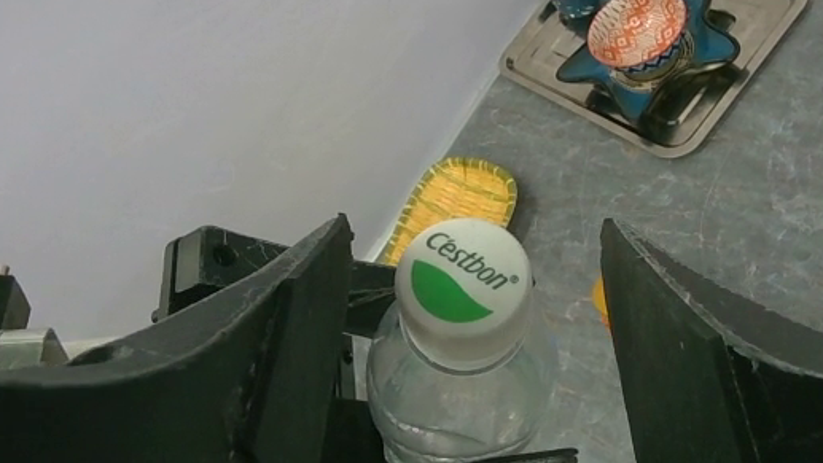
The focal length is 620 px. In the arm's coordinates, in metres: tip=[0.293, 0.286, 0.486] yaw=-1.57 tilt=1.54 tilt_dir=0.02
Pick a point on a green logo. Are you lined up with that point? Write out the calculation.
Green logo: at (443, 296)
Where the gripper would land if lowered straight down: (477, 233)
Offset right in the picture ≈ -0.008 m
Offset up in the picture ≈ -0.014 m
Picture right, in the arm's axes = (cos(yaw), sin(yaw)) = (cos(-1.57), sin(-1.57)) = (0.001, -1.000)
Picture up, in the arm's axes = (-sin(yaw), cos(yaw)) = (1.000, 0.001)
Move = offset right × picture right + offset up × picture up = -0.008 × (0.001, -1.000) + (-0.014) × (1.000, 0.001) = (-0.014, 0.008) m
New position = tip + move = (0.293, 0.286) + (-0.014, 0.008) = (0.279, 0.294) m
Length of the move = √((-0.014)² + 0.008²) = 0.016 m
Lined up (within 0.02 m)? 0.016 < 0.02, so yes
